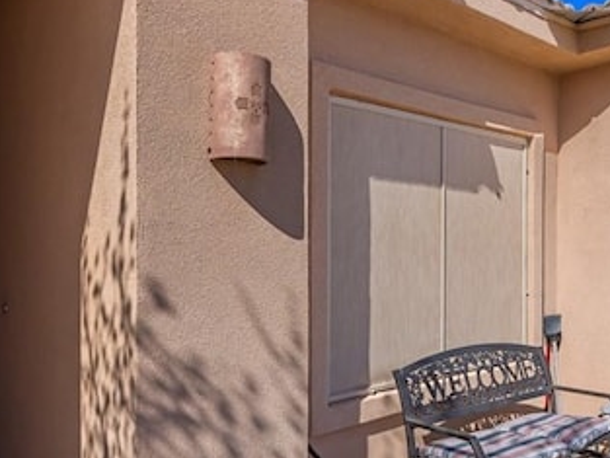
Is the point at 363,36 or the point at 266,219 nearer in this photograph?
the point at 266,219

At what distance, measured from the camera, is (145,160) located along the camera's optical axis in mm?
3102

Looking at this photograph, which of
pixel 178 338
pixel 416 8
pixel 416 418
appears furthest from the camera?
pixel 416 8

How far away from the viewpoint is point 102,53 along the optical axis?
3440 millimetres

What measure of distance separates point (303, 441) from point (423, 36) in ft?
11.0

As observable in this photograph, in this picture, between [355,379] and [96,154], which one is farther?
[355,379]

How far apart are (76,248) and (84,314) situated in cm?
40

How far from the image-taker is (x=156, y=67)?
318 centimetres

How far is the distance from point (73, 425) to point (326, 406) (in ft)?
5.20

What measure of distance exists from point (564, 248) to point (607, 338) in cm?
100

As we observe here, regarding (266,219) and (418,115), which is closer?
(266,219)

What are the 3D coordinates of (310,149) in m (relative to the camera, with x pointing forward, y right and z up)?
(4.17, 0.05, 0.53)

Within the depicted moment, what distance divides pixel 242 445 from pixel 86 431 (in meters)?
0.89

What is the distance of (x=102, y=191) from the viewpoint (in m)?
3.37

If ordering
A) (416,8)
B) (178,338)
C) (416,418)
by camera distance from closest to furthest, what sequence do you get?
(178,338) < (416,418) < (416,8)

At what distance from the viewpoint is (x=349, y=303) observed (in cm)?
446

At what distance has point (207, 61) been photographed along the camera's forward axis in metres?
3.36

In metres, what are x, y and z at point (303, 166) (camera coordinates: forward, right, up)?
(3.71, 0.00, 0.37)

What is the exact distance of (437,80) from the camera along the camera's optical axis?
16.8 ft

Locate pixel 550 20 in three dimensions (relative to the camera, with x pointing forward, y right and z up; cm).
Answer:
(539, 222, 187)

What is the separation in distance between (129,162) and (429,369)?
2499 millimetres

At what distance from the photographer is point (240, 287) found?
3.38 metres

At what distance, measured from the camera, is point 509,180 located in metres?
5.69
